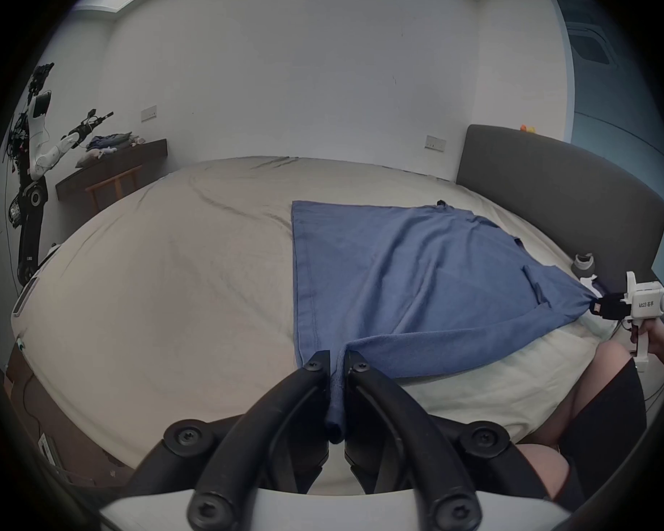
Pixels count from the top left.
The estimated depth of point (454, 139) from the camera is 1178 millimetres.
From the viewpoint of this photo, point (208, 182) is 691 millimetres away.
By my estimate, point (506, 174) is 832 millimetres from the camera.
